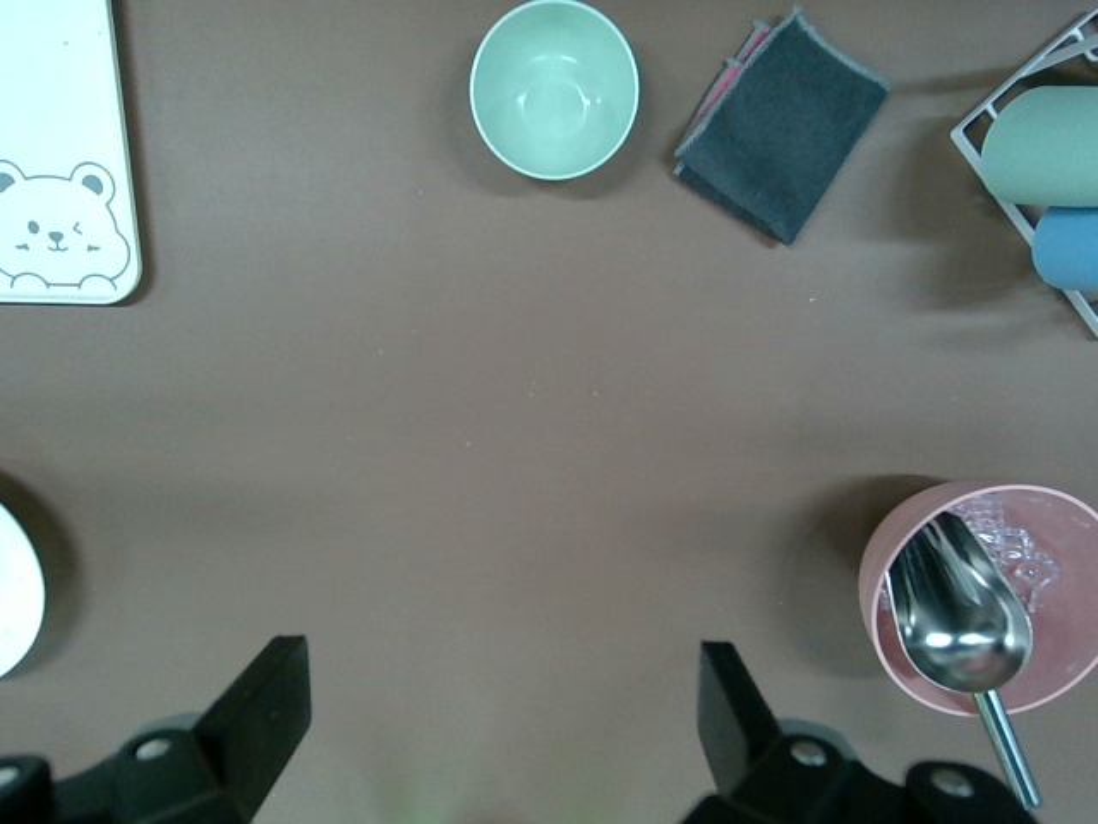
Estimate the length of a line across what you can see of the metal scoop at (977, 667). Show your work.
Physical size: about 7.9 cm
Endpoints: (947, 689), (1031, 630)
Size in the image = sqrt((1031 - 947)^2 + (689 - 630)^2) = 103 px
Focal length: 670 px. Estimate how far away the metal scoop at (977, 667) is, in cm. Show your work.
Depth = focal length * physical size / size in the image = 670 * 7.9 / 103 = 51.4 cm
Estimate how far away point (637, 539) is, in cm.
59.1
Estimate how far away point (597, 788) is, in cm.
64.3
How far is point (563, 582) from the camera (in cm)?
60.0
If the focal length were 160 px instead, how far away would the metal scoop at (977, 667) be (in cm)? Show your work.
Depth = focal length * physical size / size in the image = 160 * 7.9 / 103 = 12.3 cm
